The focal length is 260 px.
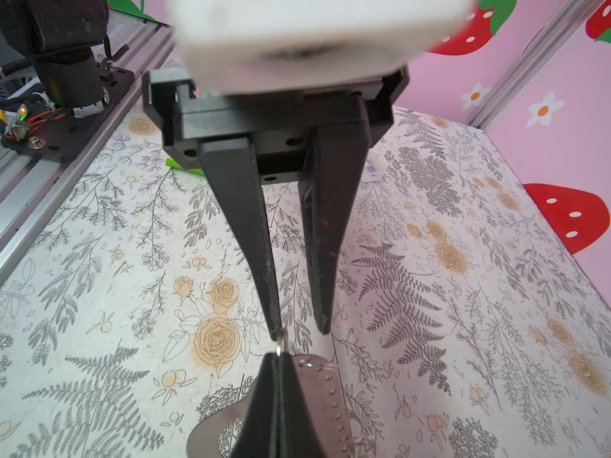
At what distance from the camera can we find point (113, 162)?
0.287 meters

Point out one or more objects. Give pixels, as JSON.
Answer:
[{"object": "strap", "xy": [315, 392]}]

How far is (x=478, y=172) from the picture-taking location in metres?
0.531

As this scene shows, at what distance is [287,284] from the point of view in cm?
27.2

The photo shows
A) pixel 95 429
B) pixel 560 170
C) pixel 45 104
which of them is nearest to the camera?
pixel 95 429

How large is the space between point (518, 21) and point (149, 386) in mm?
817

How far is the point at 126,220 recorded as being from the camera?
25.2 centimetres

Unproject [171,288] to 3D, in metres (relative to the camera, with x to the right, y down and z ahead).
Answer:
(-0.128, 0.053, 0.230)

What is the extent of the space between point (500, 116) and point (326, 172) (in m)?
0.751

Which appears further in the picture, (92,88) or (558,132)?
(558,132)

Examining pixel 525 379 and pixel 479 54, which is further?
pixel 479 54

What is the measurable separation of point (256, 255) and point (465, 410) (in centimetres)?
27.5

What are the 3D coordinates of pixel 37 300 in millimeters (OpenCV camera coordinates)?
(-223, 56, 190)

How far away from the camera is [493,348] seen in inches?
12.19

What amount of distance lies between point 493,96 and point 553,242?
36.4cm

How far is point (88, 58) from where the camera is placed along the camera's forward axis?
0.894 feet

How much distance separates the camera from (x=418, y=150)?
515 millimetres

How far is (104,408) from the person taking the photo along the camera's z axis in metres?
0.171
